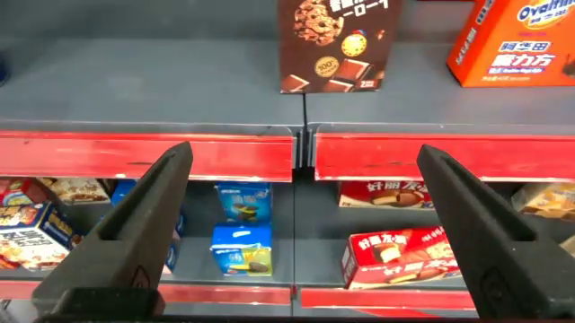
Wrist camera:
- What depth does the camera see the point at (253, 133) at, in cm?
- Estimated at 24.1 centimetres.
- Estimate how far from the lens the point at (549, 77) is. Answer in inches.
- About 10.1 inches.
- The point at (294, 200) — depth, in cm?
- It's roughly 65.8 centimetres from the lens.
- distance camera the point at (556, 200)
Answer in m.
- Close to 0.577 metres.
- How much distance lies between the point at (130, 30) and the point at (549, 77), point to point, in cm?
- 43.4 centimetres or so.
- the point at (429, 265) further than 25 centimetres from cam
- yes
